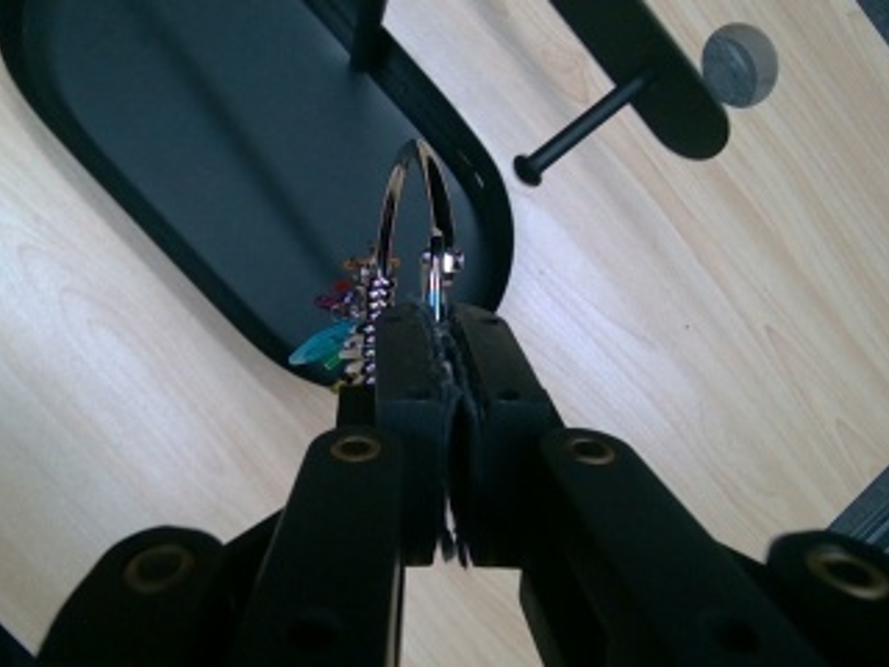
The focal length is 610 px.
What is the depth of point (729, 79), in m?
0.361
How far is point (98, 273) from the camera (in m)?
0.316
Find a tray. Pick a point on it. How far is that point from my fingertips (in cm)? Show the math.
Where the fingertips would meet: pixel (432, 368), depth ≈ 11.2 cm
Tray: pixel (145, 151), depth ≈ 31.7 cm
Forward = object depth - fingertip depth = 31.7 - 11.2 = 20.5 cm
Right of the fingertips ≈ -13.5 cm
Down from the fingertips ≈ -10.2 cm
Total distance = √(forward² + right² + down²) = √(20.5² + (-13.5)² + (-10.2)²) = 26.6 cm
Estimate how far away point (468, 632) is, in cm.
34.5
